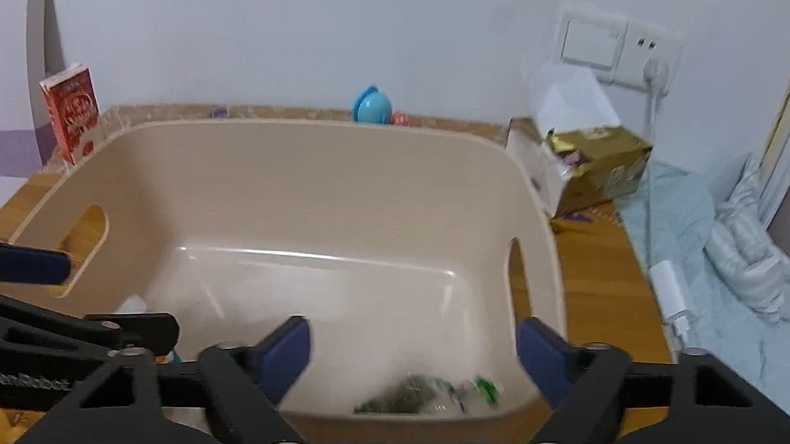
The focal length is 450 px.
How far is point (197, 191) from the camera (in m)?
0.319
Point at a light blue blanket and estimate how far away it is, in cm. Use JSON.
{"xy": [763, 344], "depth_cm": 38.5}
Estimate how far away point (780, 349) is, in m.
0.380
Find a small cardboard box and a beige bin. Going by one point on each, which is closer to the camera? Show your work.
Small cardboard box: at (578, 170), depth ~ 39.3 cm
Beige bin: at (383, 234), depth ~ 33.6 cm
Depths: 33.6 < 39.3
Closer: beige bin
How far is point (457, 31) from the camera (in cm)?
50.8
